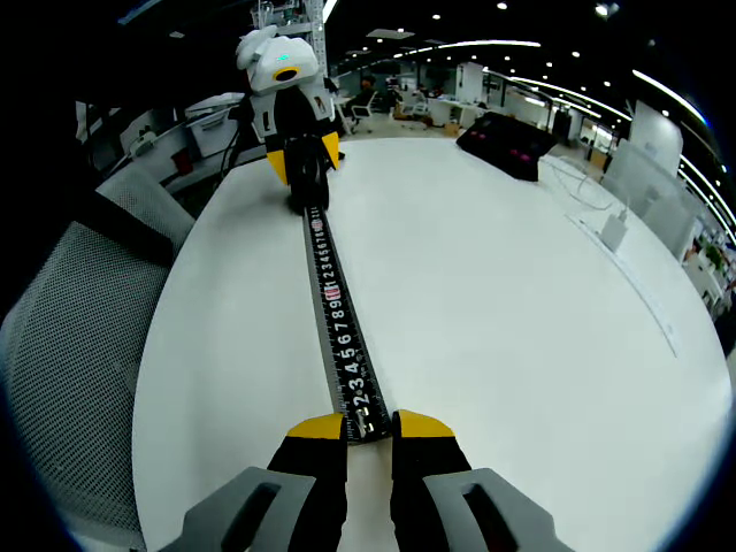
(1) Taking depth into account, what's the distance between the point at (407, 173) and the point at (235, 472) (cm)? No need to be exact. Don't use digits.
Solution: forty-one centimetres
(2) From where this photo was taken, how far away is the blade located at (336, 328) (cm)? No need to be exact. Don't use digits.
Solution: sixteen centimetres
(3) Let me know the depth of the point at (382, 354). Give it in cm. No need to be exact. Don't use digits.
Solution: fifteen centimetres
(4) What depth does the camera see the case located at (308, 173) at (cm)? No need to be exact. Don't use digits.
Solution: twenty-five centimetres
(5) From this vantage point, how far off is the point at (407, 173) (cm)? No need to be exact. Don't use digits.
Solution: thirty-five centimetres
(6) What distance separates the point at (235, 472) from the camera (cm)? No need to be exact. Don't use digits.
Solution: ten centimetres
